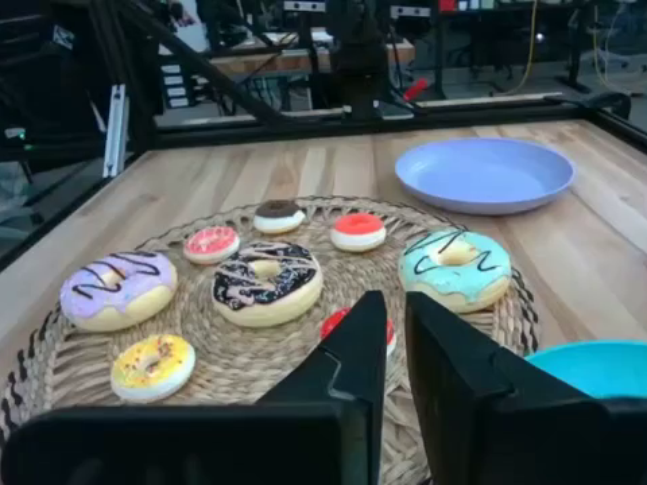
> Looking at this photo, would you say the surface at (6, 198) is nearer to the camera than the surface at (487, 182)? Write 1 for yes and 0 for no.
0
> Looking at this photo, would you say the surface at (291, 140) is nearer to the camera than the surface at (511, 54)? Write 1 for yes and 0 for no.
1
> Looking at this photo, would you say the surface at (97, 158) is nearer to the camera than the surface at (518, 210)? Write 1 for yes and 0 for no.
0
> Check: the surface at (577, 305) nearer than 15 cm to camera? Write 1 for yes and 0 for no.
0
